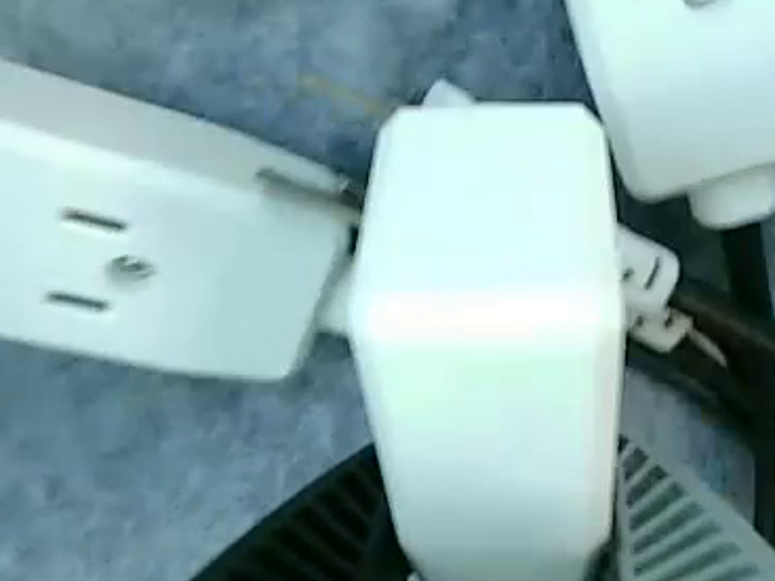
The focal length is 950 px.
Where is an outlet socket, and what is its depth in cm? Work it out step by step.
Pixel: (102, 230)
Edge pixels: (101, 358), (151, 106)
Apparent size = √((151 − 101)² + (358 − 106)²) = 257 px
Real size ≈ 3.2 cm
Depth = focal length × real size / apparent size = 950 × 3.2 / 257 = 11.8 cm
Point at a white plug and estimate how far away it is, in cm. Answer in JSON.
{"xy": [489, 348], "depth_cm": 8.3}
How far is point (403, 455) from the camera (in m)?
0.10
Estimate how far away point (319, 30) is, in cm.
12.2
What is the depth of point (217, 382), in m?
0.15
